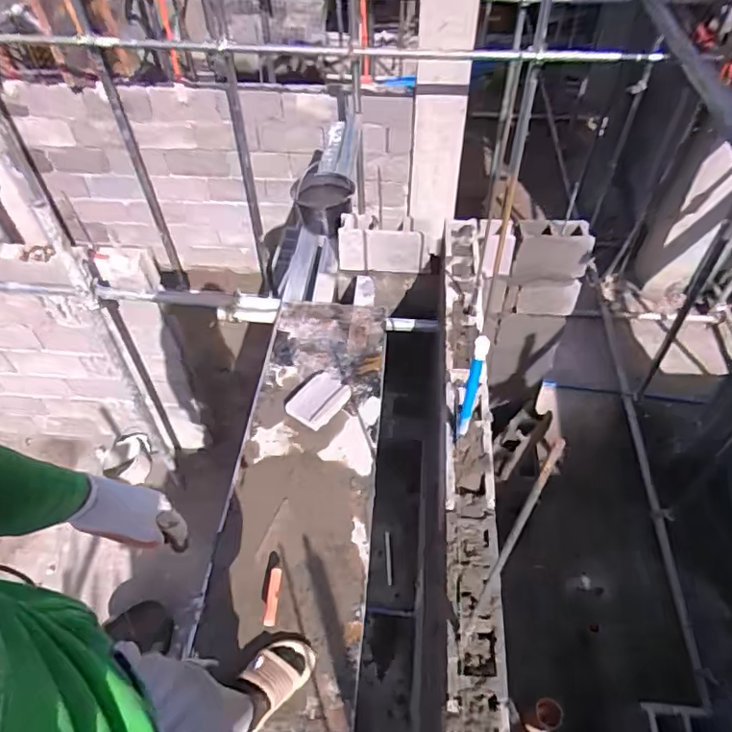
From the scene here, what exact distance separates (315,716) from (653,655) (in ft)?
6.257

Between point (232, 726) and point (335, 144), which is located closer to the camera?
point (232, 726)

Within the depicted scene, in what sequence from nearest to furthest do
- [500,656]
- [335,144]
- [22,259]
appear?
[500,656] → [22,259] → [335,144]

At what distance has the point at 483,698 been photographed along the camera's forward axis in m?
1.081

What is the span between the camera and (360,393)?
171.9 cm

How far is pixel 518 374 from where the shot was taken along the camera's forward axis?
8.175 feet

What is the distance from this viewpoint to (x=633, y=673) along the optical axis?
2.396 metres

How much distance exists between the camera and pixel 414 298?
6.895 feet

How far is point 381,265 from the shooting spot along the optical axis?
2078 mm

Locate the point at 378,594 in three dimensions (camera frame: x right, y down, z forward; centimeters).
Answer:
(6.5, 113.7, 271.8)

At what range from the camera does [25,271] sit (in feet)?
7.302

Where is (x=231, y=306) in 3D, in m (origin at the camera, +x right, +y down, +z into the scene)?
(-0.503, -0.220, 2.032)

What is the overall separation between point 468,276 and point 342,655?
1.203 metres

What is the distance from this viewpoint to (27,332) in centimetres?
253.0

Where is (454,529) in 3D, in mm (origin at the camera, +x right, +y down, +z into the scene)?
(212, 391, 1303)

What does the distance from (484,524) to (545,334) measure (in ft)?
4.035

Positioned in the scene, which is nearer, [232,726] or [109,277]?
[232,726]

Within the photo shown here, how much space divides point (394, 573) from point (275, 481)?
144.9cm

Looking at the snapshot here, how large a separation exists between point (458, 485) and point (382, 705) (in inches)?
64.24

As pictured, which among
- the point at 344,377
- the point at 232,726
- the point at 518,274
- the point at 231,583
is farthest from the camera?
the point at 518,274

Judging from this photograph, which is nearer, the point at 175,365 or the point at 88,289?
the point at 88,289

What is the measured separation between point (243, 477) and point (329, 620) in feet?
1.550

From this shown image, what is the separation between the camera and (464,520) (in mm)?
1310
